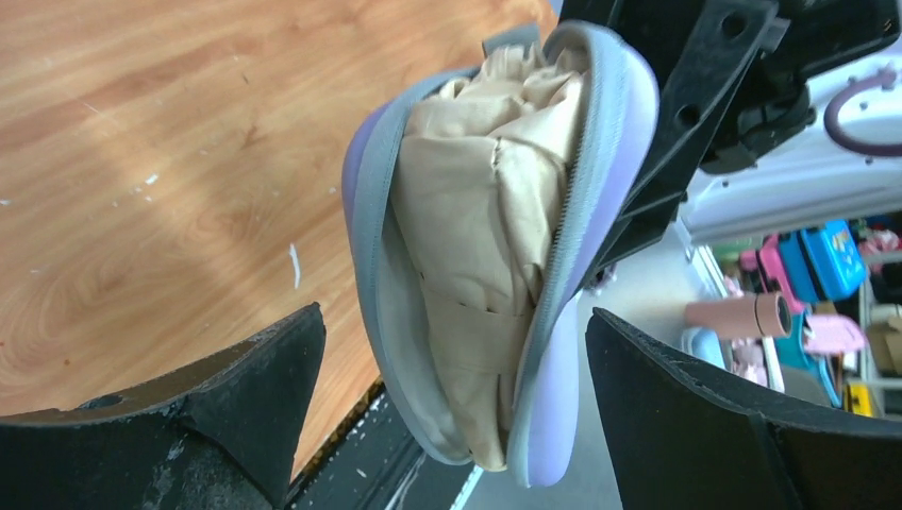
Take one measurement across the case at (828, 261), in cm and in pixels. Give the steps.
Actual size ≈ 42.3 cm
Edge pixels: (787, 275), (858, 251)
Size in pixels = √((858 − 787)² + (275 − 251)²) = 75 px
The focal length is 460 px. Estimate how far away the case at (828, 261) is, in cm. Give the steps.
Distance = focal length × actual size ÷ size in pixels = 460 × 42.3 ÷ 75 = 259.4 cm
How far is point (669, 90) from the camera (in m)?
0.169
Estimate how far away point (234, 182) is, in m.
0.326
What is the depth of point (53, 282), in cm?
25.3
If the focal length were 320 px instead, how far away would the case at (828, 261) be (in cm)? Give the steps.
Distance = focal length × actual size ÷ size in pixels = 320 × 42.3 ÷ 75 = 180.5 cm
